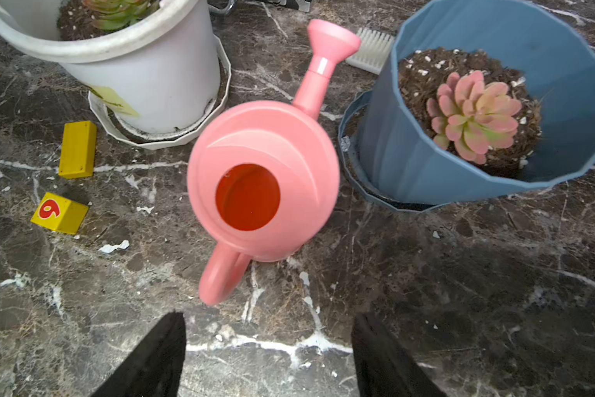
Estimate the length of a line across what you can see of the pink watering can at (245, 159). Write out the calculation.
Real span ≈ 8.7 cm
Endpoints: (192, 151), (339, 174)
Span in pixels = √((339 - 192)² + (174 - 151)²) = 149 px
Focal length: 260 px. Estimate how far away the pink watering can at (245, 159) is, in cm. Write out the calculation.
Distance = focal length × real span / span in pixels = 260 × 8.7 / 149 = 15.2 cm
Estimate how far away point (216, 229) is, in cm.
15.1
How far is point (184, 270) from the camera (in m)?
0.26
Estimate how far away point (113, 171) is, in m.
0.29
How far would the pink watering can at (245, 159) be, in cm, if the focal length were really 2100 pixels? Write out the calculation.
Distance = focal length × real span / span in pixels = 2100 × 8.7 / 149 = 122.6 cm
